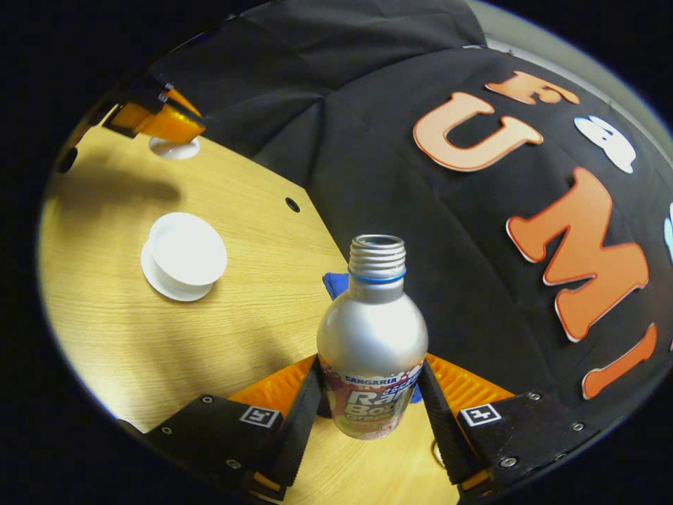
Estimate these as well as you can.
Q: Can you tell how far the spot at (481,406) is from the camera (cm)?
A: ~4.8 centimetres
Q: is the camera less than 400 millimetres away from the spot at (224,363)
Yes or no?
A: yes
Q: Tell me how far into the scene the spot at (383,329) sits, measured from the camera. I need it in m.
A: ~0.088 metres
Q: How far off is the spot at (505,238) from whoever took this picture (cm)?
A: ~30.9 centimetres
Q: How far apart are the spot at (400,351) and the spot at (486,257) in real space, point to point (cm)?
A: ~35.9 centimetres
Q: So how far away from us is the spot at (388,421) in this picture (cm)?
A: ~10.1 centimetres
